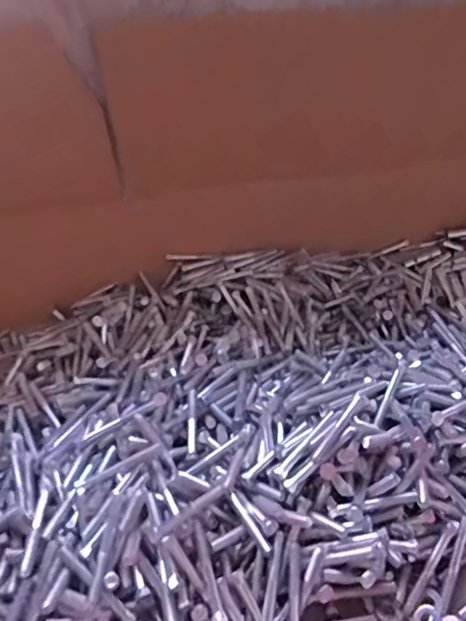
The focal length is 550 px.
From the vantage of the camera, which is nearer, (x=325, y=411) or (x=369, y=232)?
(x=325, y=411)

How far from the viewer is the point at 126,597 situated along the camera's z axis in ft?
1.089

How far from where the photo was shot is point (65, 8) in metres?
0.442

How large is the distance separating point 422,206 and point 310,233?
0.132 metres

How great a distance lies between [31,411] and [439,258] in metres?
0.426

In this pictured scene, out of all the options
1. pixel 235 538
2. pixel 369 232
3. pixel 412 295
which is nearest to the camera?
pixel 235 538

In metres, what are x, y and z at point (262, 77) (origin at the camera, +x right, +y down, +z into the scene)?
(0.030, -0.222, 0.515)

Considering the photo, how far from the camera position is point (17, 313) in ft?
1.906

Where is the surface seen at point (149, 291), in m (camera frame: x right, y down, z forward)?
(-0.081, -0.021, 0.569)

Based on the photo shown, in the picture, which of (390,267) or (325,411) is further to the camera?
(390,267)

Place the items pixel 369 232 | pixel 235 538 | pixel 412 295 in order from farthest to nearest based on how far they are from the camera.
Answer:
pixel 369 232
pixel 412 295
pixel 235 538

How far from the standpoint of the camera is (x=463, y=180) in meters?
0.584

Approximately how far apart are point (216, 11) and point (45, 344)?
1.106 ft

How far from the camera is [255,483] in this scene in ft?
1.169

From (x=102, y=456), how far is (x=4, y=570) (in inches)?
3.20

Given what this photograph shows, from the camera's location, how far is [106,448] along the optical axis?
392 millimetres

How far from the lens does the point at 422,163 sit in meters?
0.583

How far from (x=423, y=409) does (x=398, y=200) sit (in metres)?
0.311

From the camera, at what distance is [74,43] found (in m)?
0.457

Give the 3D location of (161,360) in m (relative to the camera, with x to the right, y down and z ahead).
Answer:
(-0.057, 0.041, 0.473)

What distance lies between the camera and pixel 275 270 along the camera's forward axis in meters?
0.563

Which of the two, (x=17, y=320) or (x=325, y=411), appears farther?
(x=17, y=320)

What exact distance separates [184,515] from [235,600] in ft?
0.183
